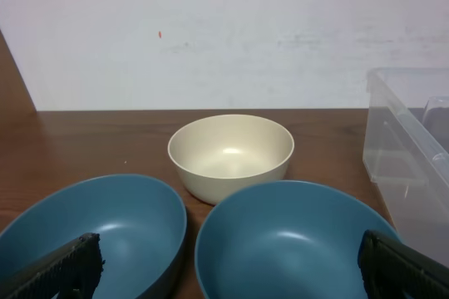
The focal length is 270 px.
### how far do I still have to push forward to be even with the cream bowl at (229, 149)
13.2 inches.

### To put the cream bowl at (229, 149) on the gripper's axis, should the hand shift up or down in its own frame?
Down.

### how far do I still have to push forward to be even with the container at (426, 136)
5.1 inches.

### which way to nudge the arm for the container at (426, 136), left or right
Right.

